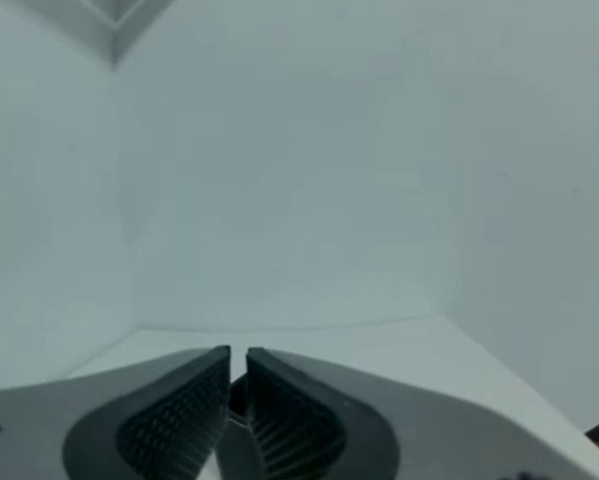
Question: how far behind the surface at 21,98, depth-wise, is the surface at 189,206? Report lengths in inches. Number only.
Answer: 12.8

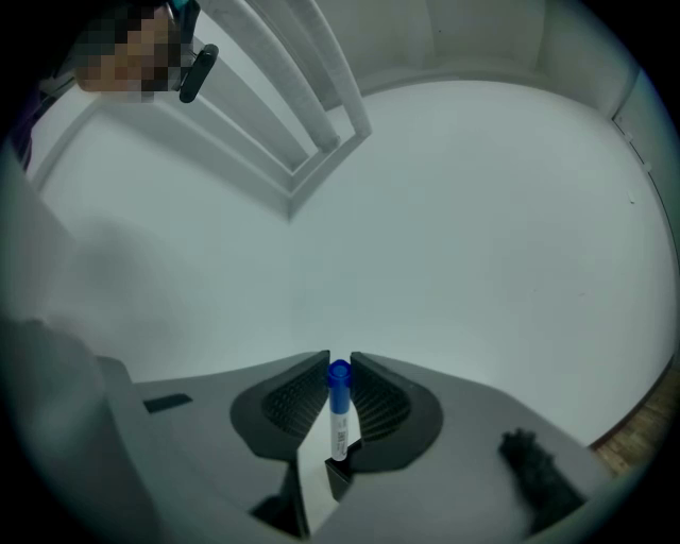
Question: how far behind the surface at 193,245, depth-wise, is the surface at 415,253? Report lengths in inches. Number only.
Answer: 6.4

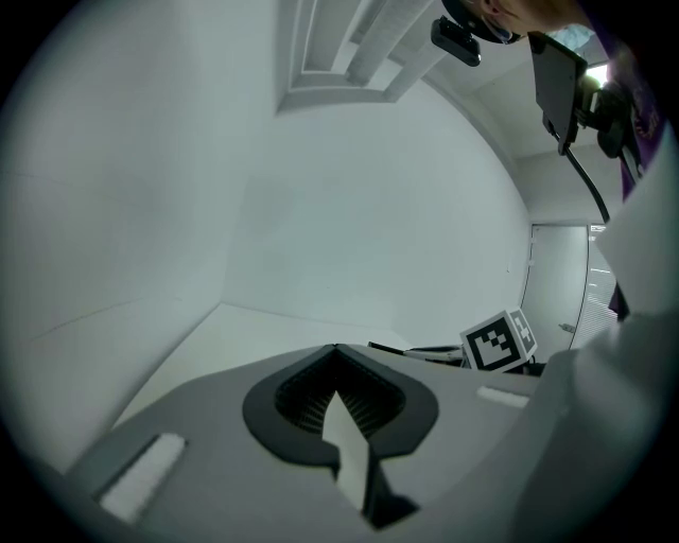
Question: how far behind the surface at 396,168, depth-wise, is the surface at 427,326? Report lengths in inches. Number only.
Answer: 8.4

